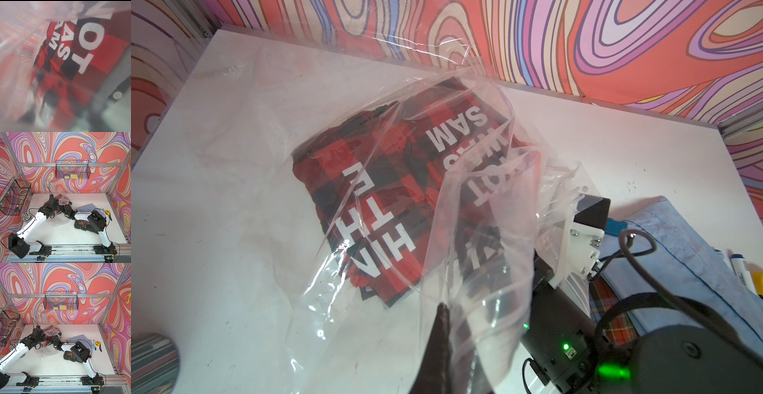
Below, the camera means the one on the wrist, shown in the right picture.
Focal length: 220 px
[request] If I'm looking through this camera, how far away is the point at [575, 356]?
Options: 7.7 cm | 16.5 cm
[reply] 16.5 cm
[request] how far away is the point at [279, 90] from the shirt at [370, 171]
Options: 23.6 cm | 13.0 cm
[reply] 23.6 cm
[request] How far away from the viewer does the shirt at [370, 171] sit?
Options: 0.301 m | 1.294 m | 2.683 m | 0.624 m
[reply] 0.301 m
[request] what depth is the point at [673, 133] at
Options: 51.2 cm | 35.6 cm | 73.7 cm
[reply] 51.2 cm
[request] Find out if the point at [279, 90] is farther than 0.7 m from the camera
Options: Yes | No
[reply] No
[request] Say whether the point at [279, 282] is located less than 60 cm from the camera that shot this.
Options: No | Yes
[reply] Yes
